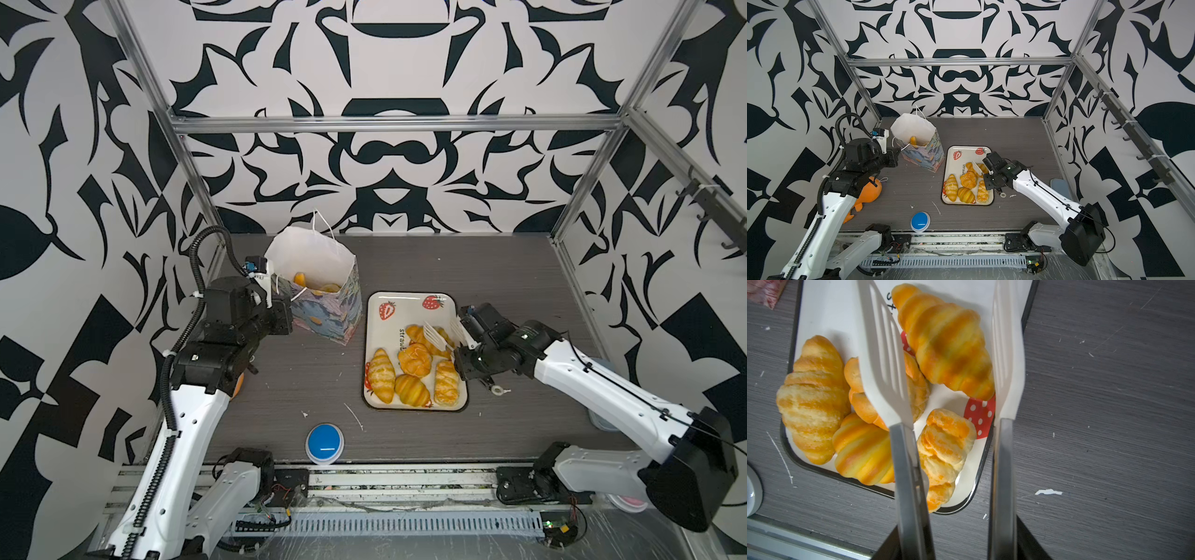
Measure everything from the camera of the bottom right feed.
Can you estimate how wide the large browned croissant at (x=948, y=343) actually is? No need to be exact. 7 cm
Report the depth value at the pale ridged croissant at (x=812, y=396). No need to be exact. 17 cm
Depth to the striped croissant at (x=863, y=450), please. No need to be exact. 17 cm
